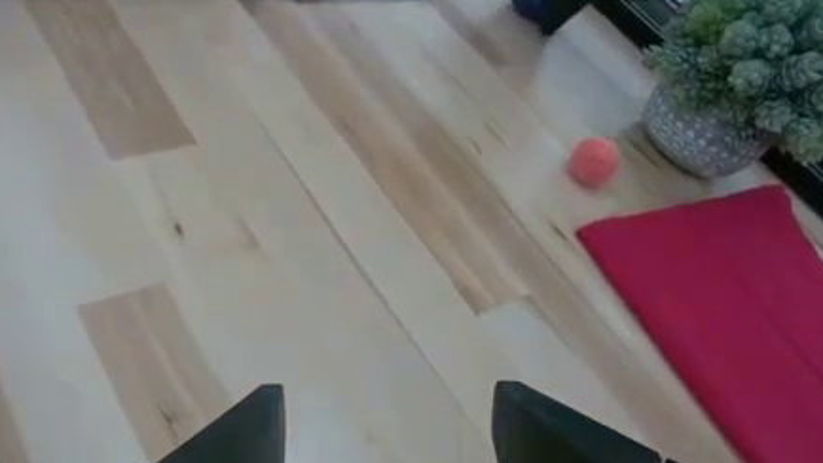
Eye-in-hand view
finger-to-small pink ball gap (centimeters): 36.0
